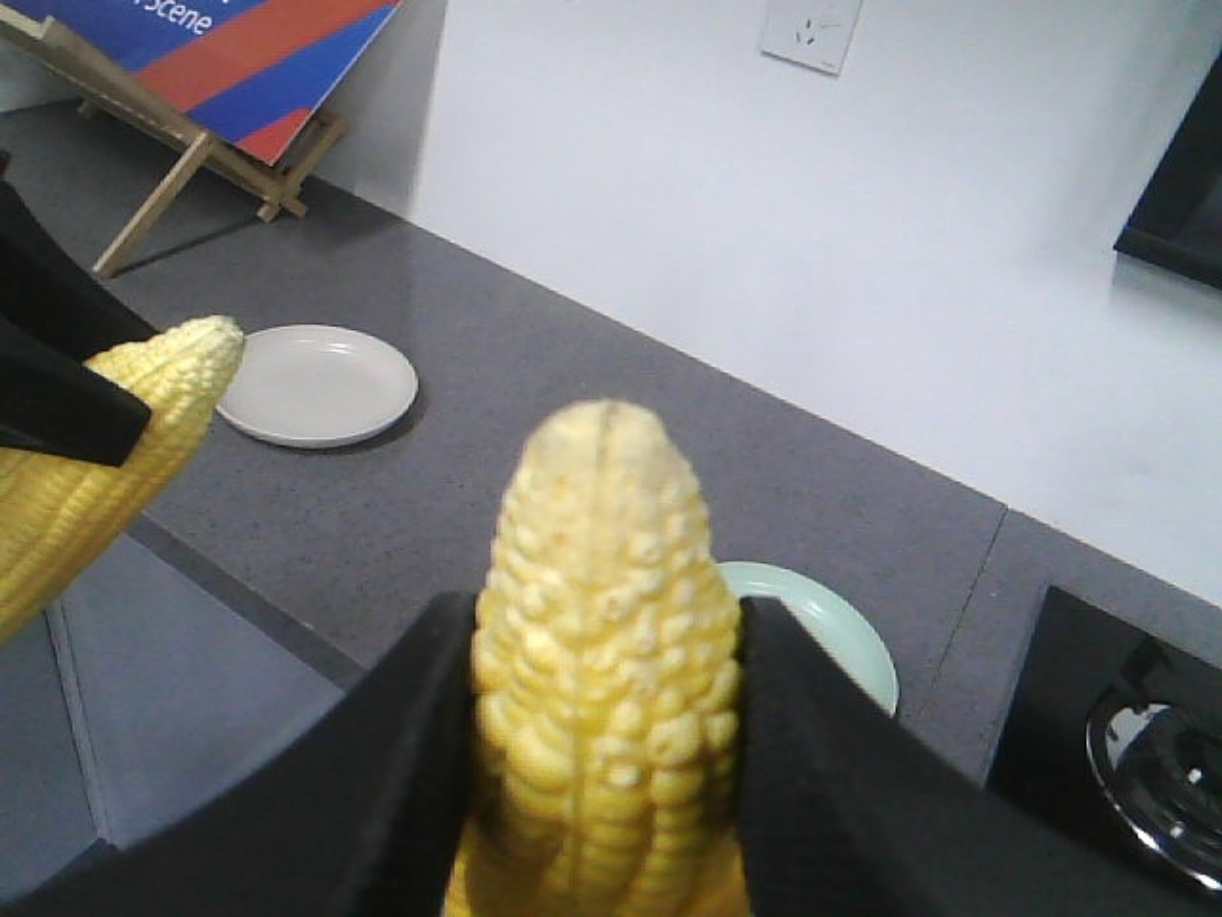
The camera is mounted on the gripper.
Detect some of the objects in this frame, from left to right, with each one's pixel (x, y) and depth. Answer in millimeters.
- wooden stand: [104, 85], 1006 mm
- white plate: [306, 386], 968 mm
- white plate: [837, 625], 807 mm
- black gas stove: [1112, 734], 761 mm

